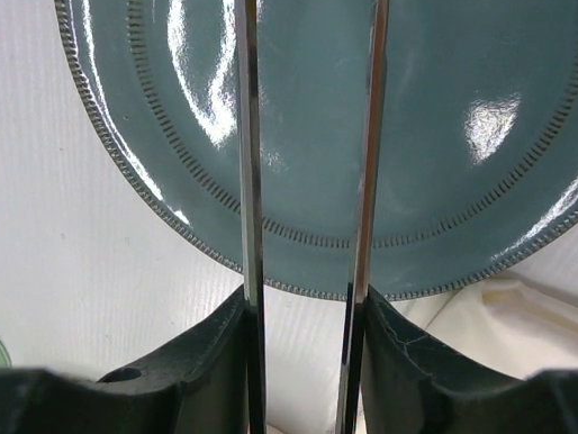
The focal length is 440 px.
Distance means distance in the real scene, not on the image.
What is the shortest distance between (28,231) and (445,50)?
25.1 centimetres

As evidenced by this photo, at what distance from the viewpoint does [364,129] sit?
7.15 inches

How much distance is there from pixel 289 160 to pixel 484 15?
93 millimetres

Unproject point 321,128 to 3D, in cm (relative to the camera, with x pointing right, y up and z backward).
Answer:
(1.4, 3.7, -18.6)

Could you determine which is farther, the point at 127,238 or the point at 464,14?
the point at 127,238

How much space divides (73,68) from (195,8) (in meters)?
0.057

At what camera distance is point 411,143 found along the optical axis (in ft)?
0.588

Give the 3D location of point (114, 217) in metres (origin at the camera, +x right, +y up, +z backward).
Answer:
(-0.097, -0.001, -0.249)

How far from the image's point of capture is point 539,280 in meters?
0.202

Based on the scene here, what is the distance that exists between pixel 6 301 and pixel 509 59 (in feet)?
1.110

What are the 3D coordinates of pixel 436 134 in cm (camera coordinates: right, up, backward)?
(5.9, 3.3, -17.5)

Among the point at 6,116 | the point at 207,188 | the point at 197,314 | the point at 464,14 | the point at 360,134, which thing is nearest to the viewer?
the point at 464,14

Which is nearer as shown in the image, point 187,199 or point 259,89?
point 259,89

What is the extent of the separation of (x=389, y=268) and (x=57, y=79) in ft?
0.592

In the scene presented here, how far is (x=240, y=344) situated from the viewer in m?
0.101

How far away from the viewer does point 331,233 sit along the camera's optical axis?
0.679 feet

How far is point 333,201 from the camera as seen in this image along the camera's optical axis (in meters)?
0.200

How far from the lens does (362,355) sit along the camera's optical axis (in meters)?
0.110

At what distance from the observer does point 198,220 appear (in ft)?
0.697

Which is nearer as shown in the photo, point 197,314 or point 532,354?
point 532,354

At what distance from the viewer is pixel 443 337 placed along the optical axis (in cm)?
21.1

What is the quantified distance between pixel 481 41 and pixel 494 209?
0.066 meters

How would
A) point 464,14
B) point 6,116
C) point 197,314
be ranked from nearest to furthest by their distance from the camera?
point 464,14 → point 6,116 → point 197,314
